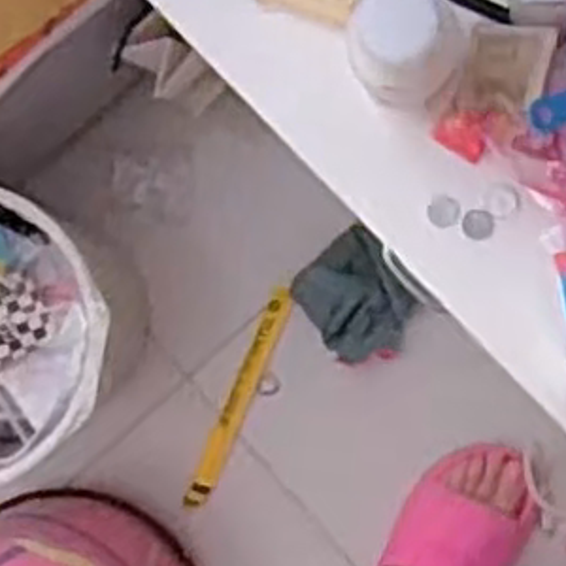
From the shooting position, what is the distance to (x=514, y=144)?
73.0cm

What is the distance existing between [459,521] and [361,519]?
0.320 feet

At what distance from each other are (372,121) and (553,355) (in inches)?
7.13

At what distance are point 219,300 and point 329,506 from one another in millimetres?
232

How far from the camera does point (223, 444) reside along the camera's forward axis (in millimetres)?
1289

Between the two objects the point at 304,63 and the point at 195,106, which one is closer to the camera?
the point at 304,63

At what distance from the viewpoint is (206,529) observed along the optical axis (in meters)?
1.28

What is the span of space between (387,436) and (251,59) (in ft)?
1.92

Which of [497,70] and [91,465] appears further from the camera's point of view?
[91,465]

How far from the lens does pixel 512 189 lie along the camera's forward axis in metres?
0.76

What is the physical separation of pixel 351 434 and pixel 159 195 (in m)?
0.31

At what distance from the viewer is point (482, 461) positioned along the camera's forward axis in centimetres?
124.3

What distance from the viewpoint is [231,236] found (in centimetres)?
127.8

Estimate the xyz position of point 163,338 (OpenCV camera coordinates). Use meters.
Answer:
(-0.121, 0.056, 1.299)

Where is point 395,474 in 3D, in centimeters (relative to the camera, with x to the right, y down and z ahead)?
(11.2, 18.9, 126.4)

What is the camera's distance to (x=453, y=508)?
124.9cm

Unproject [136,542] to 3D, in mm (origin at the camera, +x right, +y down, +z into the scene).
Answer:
(-140, 249, 1251)

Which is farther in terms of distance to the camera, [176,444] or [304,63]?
[176,444]

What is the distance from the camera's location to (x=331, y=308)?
1259 millimetres

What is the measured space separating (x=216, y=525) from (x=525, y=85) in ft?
2.27

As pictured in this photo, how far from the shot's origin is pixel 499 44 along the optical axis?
735mm
